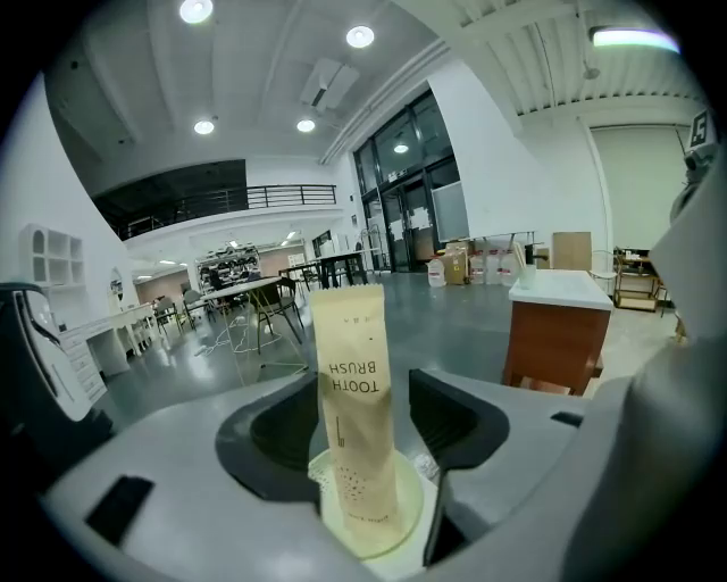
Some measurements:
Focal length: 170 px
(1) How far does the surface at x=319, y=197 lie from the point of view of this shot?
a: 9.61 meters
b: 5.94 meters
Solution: b
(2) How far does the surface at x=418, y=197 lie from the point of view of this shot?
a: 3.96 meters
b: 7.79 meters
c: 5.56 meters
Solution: a
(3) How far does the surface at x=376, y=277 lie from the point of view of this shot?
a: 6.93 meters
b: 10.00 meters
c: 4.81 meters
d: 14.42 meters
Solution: c
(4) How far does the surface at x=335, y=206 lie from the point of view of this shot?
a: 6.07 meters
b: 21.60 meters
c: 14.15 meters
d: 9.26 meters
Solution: a
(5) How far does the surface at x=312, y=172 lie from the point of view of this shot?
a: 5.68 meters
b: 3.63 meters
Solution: a
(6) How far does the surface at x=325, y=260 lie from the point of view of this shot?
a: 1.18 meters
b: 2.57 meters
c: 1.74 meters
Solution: c
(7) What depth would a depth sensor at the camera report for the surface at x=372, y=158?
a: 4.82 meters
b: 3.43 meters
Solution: a
